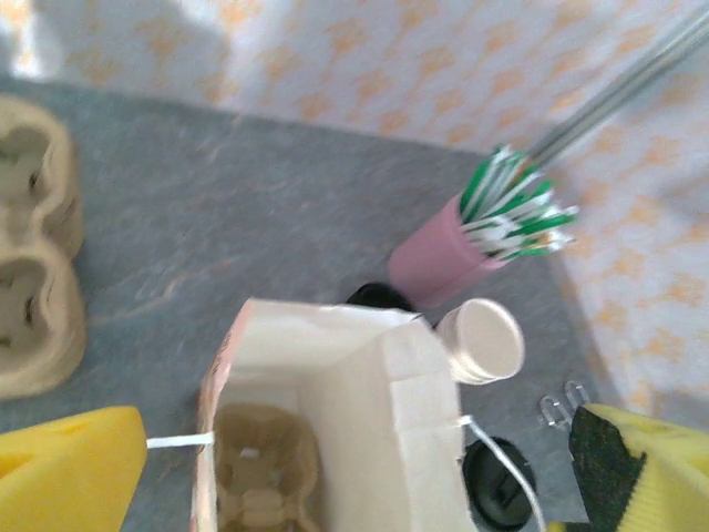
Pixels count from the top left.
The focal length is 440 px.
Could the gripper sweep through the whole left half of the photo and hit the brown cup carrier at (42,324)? Yes
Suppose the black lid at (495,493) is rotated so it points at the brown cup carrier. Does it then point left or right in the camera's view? Left
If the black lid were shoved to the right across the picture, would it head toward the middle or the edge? The edge
